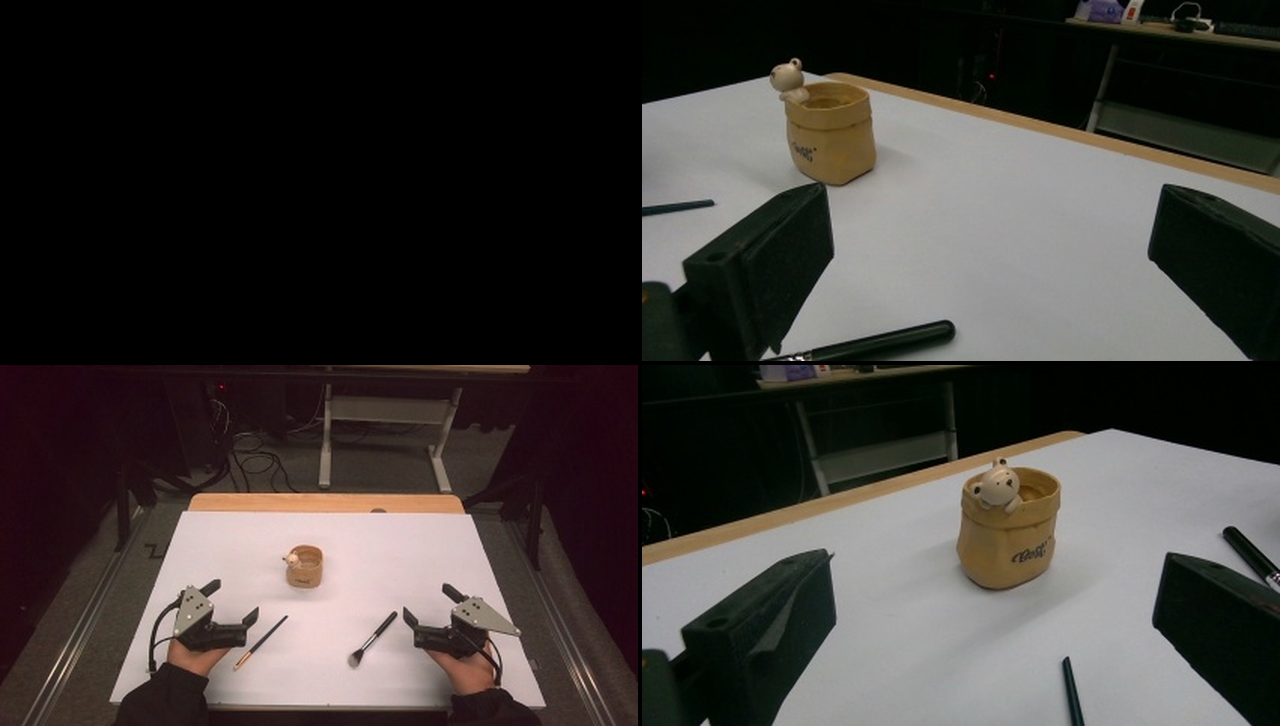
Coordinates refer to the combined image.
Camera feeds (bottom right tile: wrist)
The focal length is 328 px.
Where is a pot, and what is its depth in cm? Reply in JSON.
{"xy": [1008, 531], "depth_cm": 23.9}
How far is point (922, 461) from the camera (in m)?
1.861
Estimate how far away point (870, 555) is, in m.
0.323
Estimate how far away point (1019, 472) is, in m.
0.285
